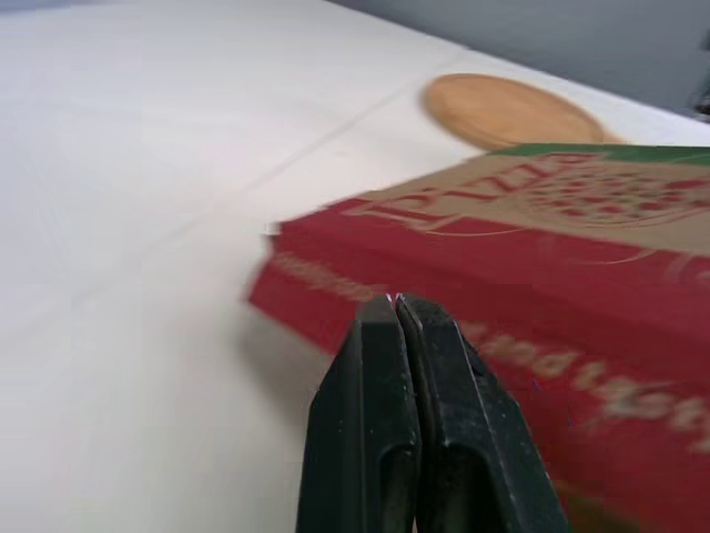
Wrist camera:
Q1. what is distance between the spot at <544, 362> and the spot at <526, 126>
Use cm. A rough figure will do. Digits only.
A1. 41

Q2. Is the spot at <155, 265> in excess of 10 centimeters from the lens?
A2. yes

Q3. Camera-to-spot at <544, 362> range (cm)? A rough figure will do. Digits only.
A3. 10

Q4. Which is farther out, the spot at <350, 110> or the spot at <498, 176>?
A4. spot at <350, 110>

